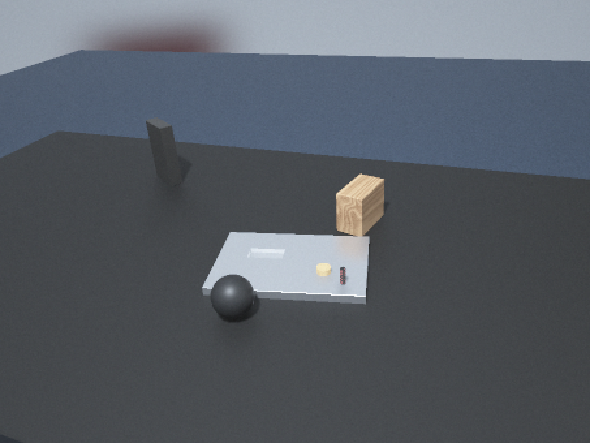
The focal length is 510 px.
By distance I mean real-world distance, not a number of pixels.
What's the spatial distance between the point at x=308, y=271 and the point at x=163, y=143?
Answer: About 32.4 cm
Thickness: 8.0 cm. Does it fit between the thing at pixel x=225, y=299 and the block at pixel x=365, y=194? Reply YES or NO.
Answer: YES
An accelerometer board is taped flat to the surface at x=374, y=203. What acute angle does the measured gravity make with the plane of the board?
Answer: About 0 degrees
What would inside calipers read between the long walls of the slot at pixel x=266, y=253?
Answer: About 1.9 cm
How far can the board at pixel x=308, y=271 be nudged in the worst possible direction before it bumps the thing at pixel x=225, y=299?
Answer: About 0.7 cm
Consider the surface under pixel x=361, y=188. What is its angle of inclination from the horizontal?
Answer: About 1 degree
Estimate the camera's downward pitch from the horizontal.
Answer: About 30 degrees
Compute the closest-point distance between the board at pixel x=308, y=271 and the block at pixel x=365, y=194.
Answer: About 1.1 cm
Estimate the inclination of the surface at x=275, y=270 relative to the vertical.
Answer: About 90 degrees
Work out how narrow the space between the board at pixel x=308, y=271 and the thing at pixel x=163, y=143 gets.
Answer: About 19.0 cm
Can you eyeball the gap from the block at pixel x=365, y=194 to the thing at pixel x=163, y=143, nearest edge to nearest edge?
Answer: About 27.7 cm
